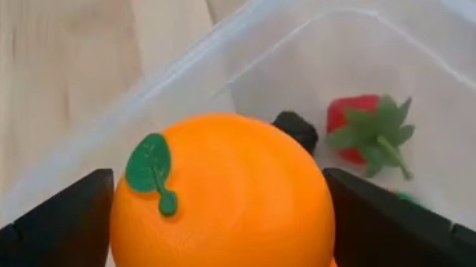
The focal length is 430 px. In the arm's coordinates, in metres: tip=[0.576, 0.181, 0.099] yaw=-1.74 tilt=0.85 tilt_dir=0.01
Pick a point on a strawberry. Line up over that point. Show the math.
Strawberry: pixel (366, 130)
Where the gripper would land: (223, 185)
Gap right in the picture ≈ 0.054 m
Gap up in the picture ≈ 0.044 m
Picture right, in the arm's axes = (cos(yaw), sin(yaw)) = (cos(-1.74), sin(-1.74)) = (-0.168, -0.986)
Picture up, in the arm's axes = (-sin(yaw), cos(yaw)) = (0.986, -0.168)
Move = gap right * picture right + gap up * picture up = 0.054 * (-0.168, -0.986) + 0.044 * (0.986, -0.168) = (0.034, -0.061) m
Target = tip + move = (0.576, 0.181) + (0.034, -0.061) = (0.610, 0.120) m
Distance to move = sqrt(0.034^2 + (-0.061)^2) = 0.070 m
Lined up before the move (within 0.02 m)? 0.070 >= 0.02, so no
